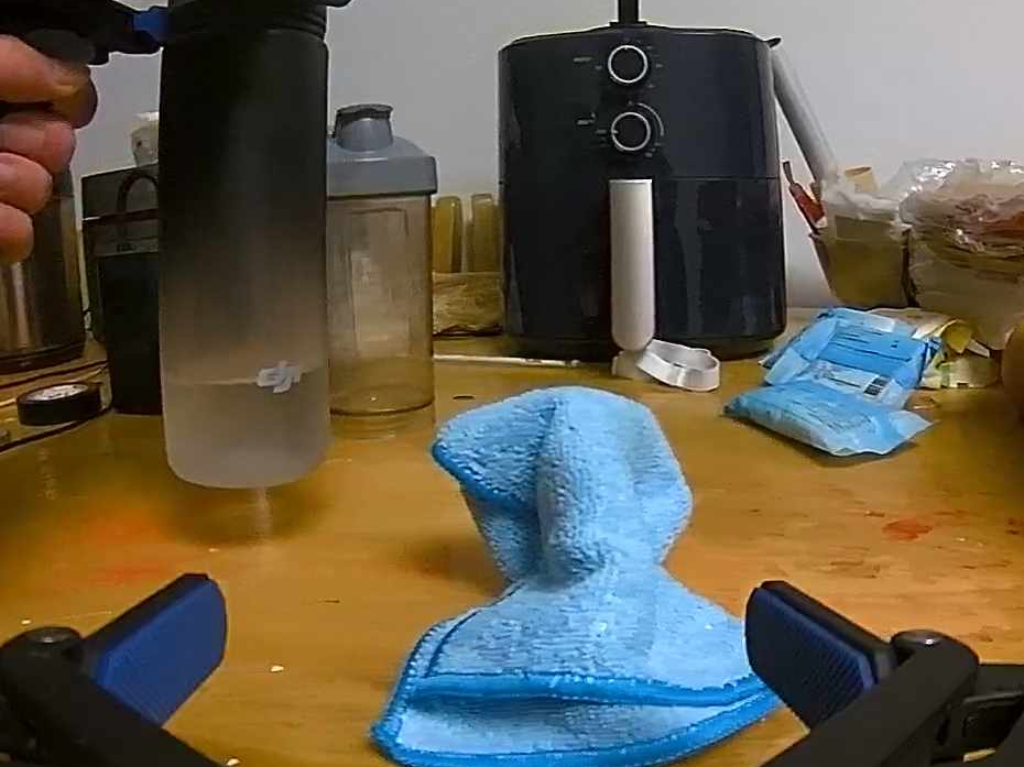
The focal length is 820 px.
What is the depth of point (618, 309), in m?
0.616
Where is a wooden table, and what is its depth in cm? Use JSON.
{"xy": [880, 560], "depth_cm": 30.7}
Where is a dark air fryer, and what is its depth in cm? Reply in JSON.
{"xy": [643, 197], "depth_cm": 59.9}
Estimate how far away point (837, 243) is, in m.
0.774
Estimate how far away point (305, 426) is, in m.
0.333
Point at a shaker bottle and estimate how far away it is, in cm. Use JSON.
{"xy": [382, 285], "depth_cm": 50.0}
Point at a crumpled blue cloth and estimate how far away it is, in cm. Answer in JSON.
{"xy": [572, 582], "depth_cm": 22.2}
